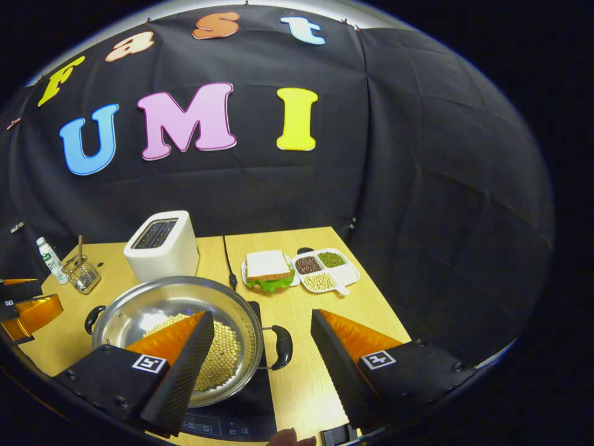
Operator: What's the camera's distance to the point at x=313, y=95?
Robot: Close to 69.2 centimetres.
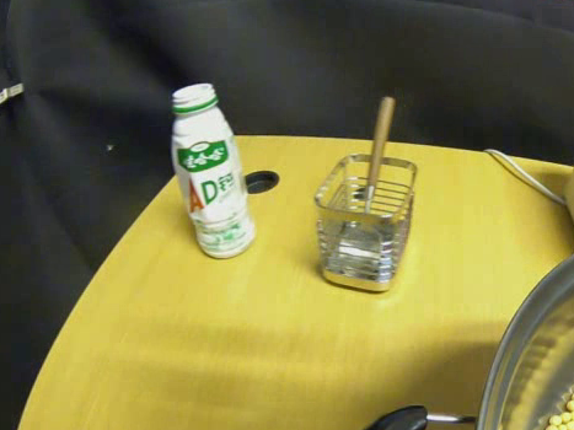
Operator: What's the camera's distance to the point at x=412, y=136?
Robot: Close to 67.0 centimetres.
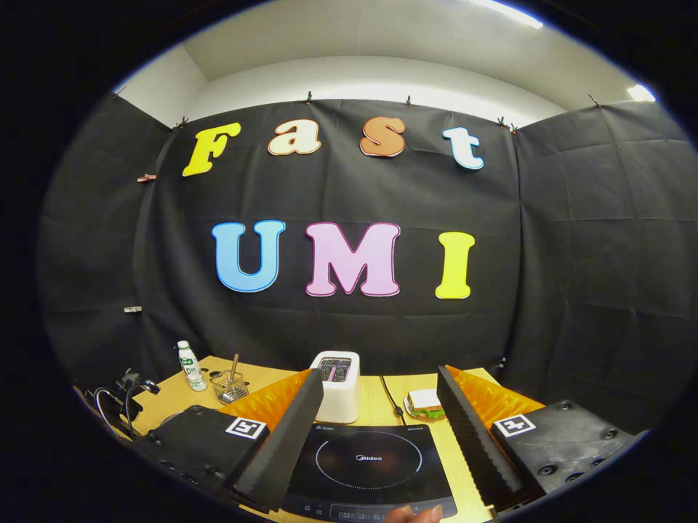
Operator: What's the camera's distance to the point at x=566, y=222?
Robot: Close to 71.5 centimetres.
